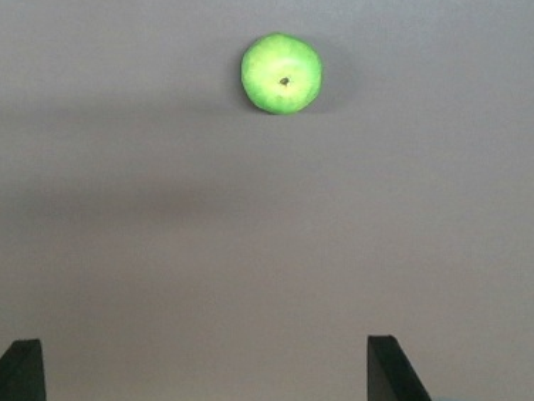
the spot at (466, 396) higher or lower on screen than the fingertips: lower
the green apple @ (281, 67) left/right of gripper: right
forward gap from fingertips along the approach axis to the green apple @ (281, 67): 35.2 cm
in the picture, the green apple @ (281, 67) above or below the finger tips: above
